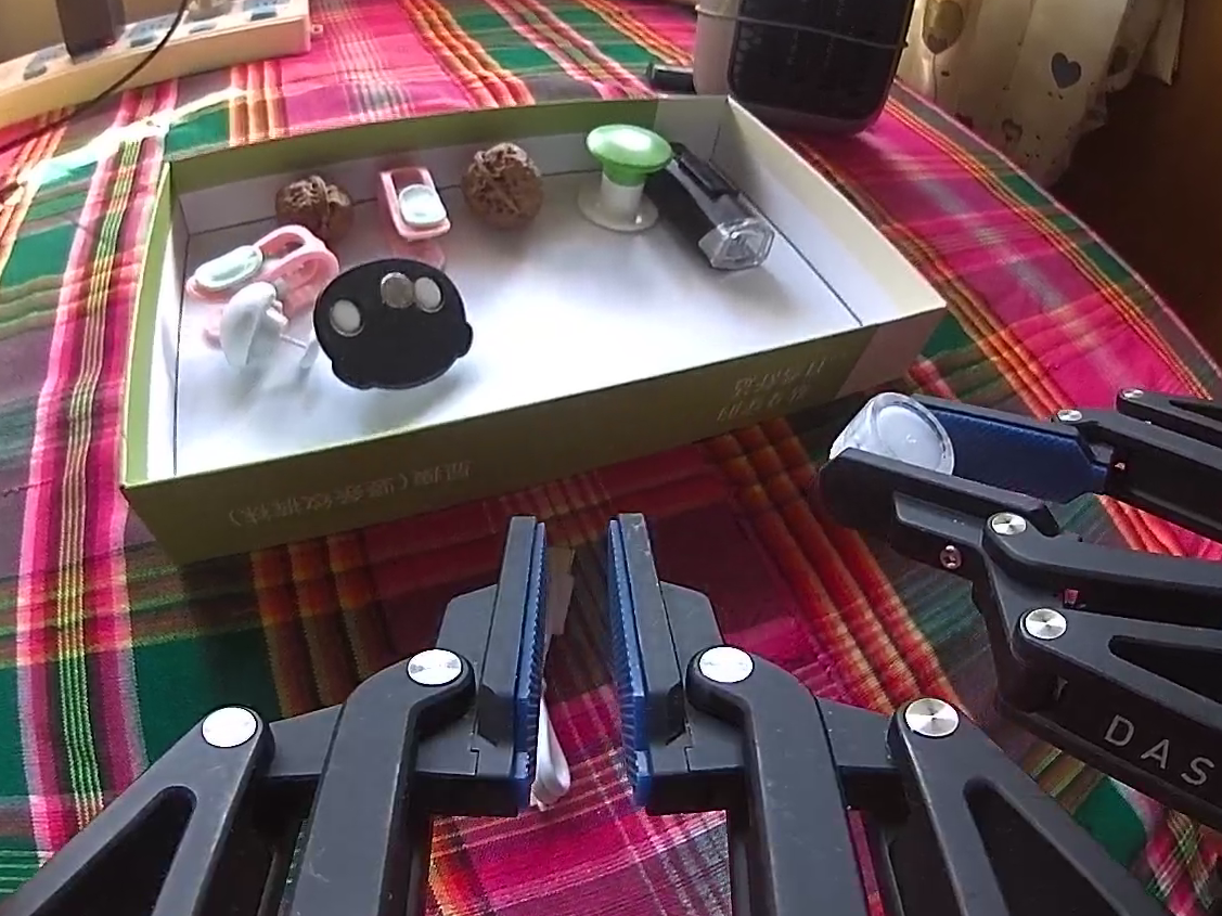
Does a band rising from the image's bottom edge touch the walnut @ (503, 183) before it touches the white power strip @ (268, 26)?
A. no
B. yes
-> B. yes
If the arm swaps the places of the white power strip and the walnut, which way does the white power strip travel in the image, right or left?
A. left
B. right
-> B. right
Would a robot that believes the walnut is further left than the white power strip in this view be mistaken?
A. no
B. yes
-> B. yes
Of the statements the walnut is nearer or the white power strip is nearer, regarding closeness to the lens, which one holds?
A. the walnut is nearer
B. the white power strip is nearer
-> A. the walnut is nearer
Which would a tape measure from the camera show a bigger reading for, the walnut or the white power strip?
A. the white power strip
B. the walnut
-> A. the white power strip
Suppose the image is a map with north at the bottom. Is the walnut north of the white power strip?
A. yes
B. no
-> A. yes
